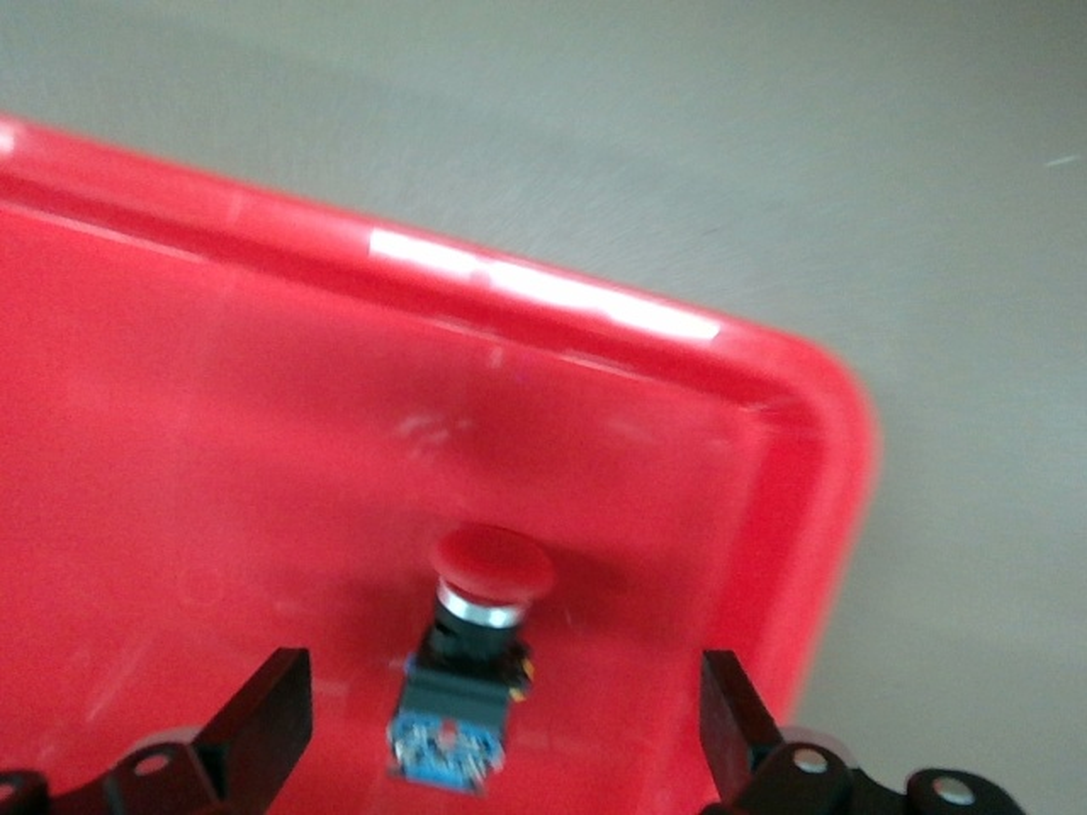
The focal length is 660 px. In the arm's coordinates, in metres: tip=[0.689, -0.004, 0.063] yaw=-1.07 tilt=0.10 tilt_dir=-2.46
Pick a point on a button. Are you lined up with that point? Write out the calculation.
Button: at (471, 652)
Going straight down, the gripper lands at: (513, 587)
Error right in the picture ≈ -0.013 m
Error up in the picture ≈ -0.018 m
Picture right, in the arm's axes = (cos(yaw), sin(yaw)) = (cos(-1.07), sin(-1.07)) = (0.480, -0.877)
Picture up, in the arm's axes = (-sin(yaw), cos(yaw)) = (0.877, 0.480)
Move = error right · picture right + error up · picture up = -0.013 · (0.480, -0.877) + (-0.018) · (0.877, 0.480) = (-0.022, 0.003) m
Goal = tip + move = (0.689, -0.004) + (-0.022, 0.003) = (0.667, -0.001) m
Distance to move = √((-0.022)² + 0.003²) = 0.022 m
Lined up (within 0.02 m)? 0.022 ≥ 0.02, so no
